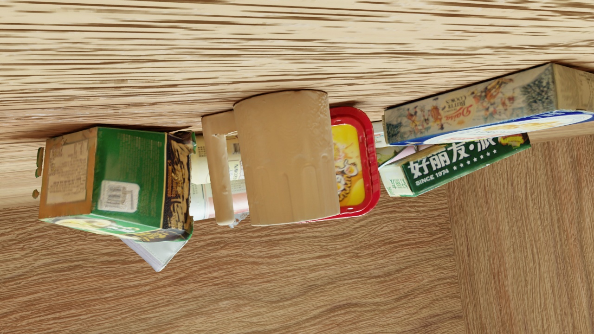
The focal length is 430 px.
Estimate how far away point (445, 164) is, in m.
0.734
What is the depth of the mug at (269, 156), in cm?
37.7
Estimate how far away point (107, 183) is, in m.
0.366
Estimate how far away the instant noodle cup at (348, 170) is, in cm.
48.2
